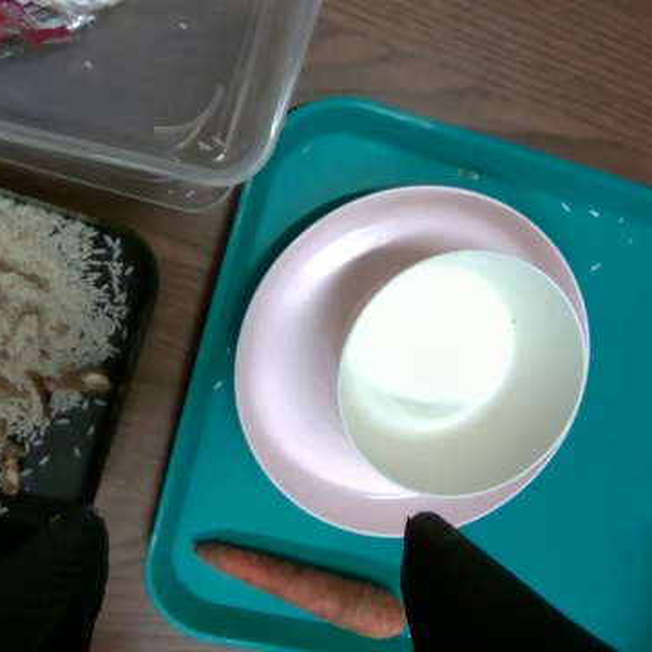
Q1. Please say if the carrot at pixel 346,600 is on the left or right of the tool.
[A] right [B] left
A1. A

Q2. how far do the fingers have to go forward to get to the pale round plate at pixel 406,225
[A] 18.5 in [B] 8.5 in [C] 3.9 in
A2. B

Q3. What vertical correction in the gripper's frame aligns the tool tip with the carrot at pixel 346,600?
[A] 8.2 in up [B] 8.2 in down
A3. B

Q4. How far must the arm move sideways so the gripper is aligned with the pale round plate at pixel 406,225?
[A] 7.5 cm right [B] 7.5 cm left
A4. A

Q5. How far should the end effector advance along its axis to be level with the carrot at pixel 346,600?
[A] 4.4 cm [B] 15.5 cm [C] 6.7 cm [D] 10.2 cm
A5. B

